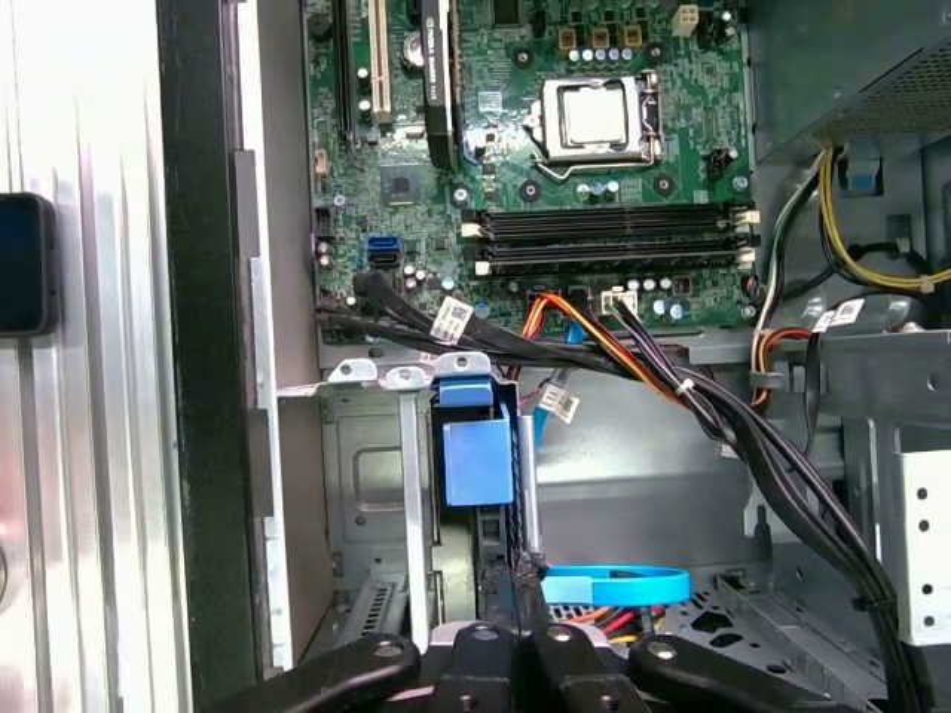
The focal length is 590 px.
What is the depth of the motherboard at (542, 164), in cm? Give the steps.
Actual size ≈ 24.5 cm
Edges: (314, 164), (749, 164)
Size in pixels = 749 - 314 = 435 px
Depth = focal length · actual size / size in pixels = 590 · 24.5 / 435 = 33.2 cm
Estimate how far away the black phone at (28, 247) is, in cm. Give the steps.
Actual size ≈ 7.9 cm
Edges: (28, 193), (28, 334)
Size in pixels = 334 - 193 = 141 px
Depth = focal length · actual size / size in pixels = 590 · 7.9 / 141 = 33.1 cm
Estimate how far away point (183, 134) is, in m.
0.166
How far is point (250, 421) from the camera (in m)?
0.170
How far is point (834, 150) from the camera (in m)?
0.319
